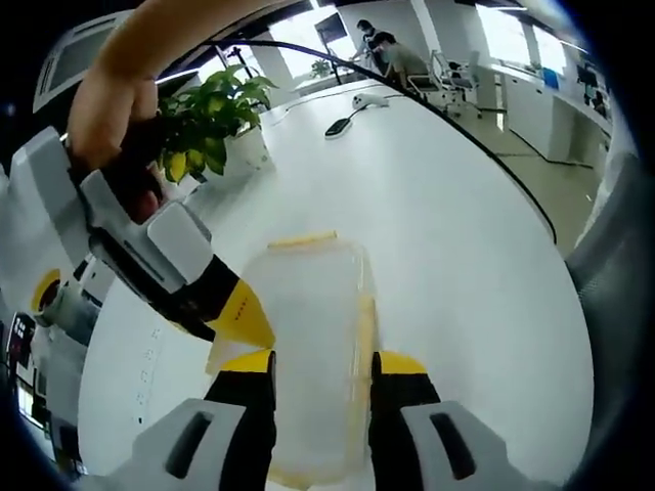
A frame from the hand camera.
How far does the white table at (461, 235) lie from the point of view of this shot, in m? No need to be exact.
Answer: Roughly 0.21 meters
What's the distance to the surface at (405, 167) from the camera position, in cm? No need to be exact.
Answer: Roughly 32 centimeters
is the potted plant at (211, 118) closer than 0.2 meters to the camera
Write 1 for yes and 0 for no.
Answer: 0
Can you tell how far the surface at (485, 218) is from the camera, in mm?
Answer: Roughly 209 millimeters
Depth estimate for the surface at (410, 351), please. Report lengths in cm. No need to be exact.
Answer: Roughly 16 centimeters
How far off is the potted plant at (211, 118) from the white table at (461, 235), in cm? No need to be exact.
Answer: Roughly 48 centimeters
